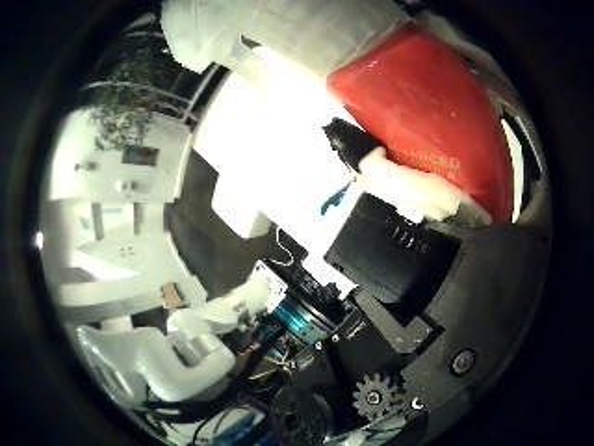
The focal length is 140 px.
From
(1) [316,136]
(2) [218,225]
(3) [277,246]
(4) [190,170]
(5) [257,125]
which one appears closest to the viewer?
(1) [316,136]

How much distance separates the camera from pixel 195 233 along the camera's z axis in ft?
6.837

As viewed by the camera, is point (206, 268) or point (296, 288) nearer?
point (296, 288)

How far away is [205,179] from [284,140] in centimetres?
200.4

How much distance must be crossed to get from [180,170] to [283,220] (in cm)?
309.6

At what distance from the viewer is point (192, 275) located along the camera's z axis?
220.5 cm

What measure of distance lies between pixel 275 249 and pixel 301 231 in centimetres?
90.2

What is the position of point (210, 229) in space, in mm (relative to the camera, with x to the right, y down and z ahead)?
(-1222, 141, 1833)

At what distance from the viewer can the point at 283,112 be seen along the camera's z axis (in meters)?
0.476

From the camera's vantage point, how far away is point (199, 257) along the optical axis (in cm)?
206.5

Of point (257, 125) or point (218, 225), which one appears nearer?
point (257, 125)

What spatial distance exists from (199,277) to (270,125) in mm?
2703

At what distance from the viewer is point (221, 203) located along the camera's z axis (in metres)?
1.178

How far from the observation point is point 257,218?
3.345 ft

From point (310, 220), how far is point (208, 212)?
6.297 ft

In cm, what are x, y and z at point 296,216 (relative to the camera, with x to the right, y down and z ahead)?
(-0.2, -1.0, 47.0)

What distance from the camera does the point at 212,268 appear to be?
1.868m

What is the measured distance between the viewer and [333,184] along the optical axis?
40.1 centimetres

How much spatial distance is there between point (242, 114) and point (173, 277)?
9.444 ft

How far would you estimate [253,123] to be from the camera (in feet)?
1.845

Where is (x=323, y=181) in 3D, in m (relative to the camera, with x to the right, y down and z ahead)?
(0.081, -0.115, 0.414)

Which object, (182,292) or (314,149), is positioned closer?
(314,149)

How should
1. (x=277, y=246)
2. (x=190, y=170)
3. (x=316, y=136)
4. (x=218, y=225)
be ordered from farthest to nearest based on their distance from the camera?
(x=190, y=170)
(x=218, y=225)
(x=277, y=246)
(x=316, y=136)
